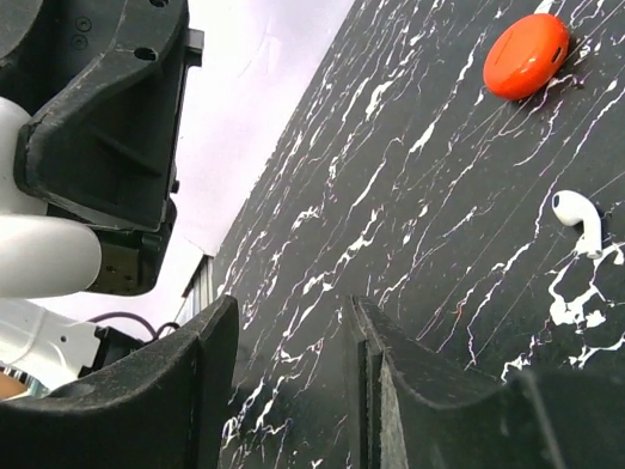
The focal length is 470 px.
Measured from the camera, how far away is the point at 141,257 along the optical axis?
0.31 meters

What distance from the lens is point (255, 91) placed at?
0.72m

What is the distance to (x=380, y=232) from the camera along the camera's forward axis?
0.35 meters

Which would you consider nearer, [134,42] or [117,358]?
[134,42]

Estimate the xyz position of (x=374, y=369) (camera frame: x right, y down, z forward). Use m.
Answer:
(0.013, 0.027, 0.095)

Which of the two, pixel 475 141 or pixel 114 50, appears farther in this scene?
pixel 475 141

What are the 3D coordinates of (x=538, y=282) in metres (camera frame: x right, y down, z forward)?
(0.104, 0.022, 0.215)

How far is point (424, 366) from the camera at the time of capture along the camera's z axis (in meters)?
0.09

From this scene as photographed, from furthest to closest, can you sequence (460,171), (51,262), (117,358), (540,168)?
1. (117,358)
2. (460,171)
3. (540,168)
4. (51,262)

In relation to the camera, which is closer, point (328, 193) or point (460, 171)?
point (460, 171)

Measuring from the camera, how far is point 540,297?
8.30 inches

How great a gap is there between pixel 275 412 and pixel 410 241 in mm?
184

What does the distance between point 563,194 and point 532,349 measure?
0.229 ft

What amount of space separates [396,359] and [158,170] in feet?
0.44

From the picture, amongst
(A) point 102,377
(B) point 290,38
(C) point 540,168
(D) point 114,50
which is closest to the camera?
(A) point 102,377

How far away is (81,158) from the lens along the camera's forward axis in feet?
0.45

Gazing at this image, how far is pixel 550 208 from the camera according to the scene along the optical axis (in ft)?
0.74

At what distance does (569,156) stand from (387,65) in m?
0.28

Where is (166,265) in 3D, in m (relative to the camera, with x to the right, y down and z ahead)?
(-0.252, 0.053, 0.813)

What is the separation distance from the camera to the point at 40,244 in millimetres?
104

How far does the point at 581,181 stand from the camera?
0.714ft

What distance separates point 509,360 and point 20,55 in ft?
0.75

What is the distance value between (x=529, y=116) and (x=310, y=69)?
1.629ft
